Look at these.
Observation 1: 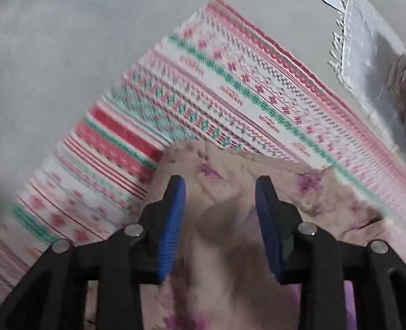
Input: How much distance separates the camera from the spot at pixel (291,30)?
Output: 0.459 m
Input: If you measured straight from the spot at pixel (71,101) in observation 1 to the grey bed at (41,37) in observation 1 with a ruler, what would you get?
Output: 0.110 m
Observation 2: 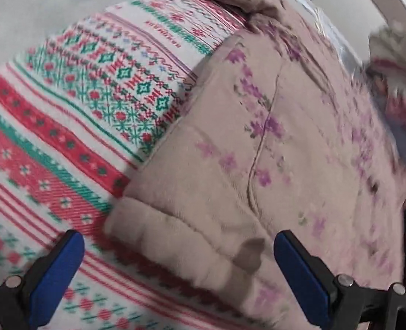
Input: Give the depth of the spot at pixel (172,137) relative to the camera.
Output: 0.115 m
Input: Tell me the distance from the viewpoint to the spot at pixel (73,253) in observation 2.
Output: 0.086 m
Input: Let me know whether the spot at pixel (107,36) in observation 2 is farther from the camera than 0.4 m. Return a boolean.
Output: false
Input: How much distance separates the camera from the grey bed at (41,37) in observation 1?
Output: 0.244 m
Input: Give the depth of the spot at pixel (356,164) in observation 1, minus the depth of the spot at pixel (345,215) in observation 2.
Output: 0.203 m
